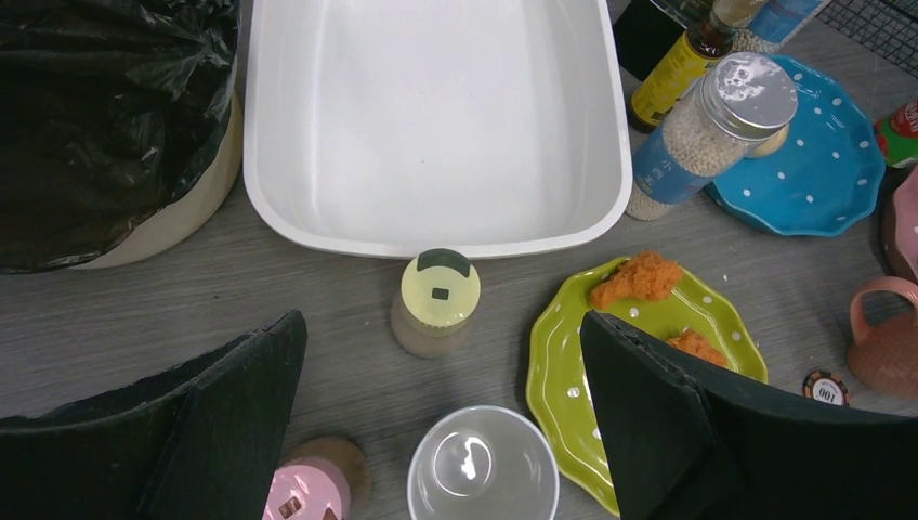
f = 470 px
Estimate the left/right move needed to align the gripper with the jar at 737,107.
Around 17.4 centimeters to the right.
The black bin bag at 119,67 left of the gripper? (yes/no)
Yes
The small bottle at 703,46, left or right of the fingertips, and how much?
I'd say 18.9 centimeters to the right.
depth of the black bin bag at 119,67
Estimated at 18.9 centimeters.
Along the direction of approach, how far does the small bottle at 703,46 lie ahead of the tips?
The small bottle at 703,46: 26.8 centimeters.
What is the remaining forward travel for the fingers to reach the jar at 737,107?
17.1 centimeters in the pointing direction.
